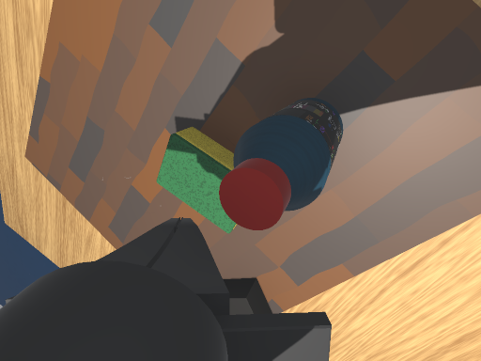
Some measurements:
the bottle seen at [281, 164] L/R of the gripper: right
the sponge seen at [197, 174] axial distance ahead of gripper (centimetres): 8.9
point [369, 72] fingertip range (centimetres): 16.8
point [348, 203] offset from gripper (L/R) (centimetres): 13.5 to the right
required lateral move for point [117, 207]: left
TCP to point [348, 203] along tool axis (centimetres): 6.6
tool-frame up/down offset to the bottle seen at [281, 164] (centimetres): 4.2 up
